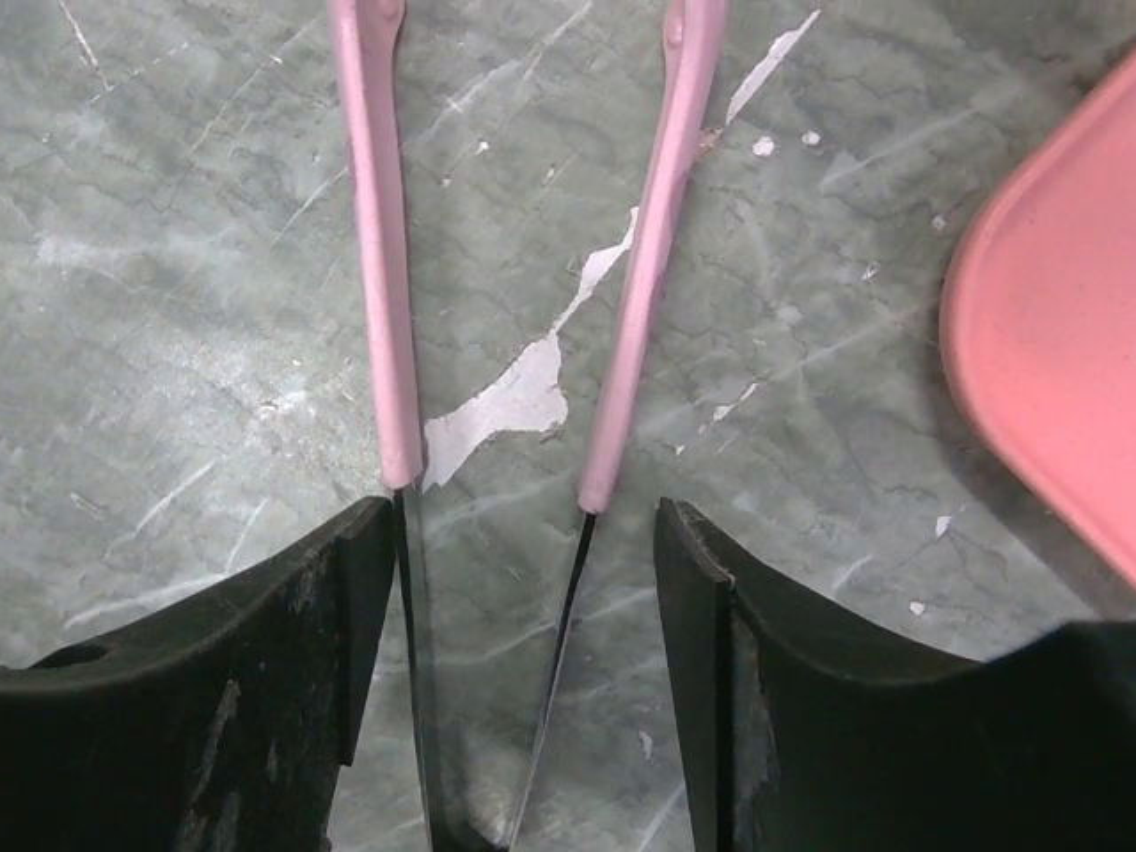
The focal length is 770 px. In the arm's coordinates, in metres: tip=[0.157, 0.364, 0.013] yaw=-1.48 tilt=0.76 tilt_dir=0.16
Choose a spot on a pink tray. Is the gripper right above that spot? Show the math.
Pink tray: at (1117, 300)
Going straight down, the gripper lands at: (526, 513)
Offset right in the picture ≈ 0.111 m
Offset up in the picture ≈ 0.041 m
Picture right, in the arm's axes = (cos(yaw), sin(yaw)) = (cos(-1.48), sin(-1.48)) = (0.091, -0.996)
Picture up, in the arm's axes = (-sin(yaw), cos(yaw)) = (0.996, 0.091)
Move = offset right * picture right + offset up * picture up = 0.111 * (0.091, -0.996) + 0.041 * (0.996, 0.091) = (0.051, -0.107) m
Goal = tip + move = (0.157, 0.364) + (0.051, -0.107) = (0.208, 0.257) m
Length of the move = sqrt(0.051^2 + (-0.107)^2) = 0.119 m
Lined up (within 0.02 m)? 0.119 >= 0.02, so no
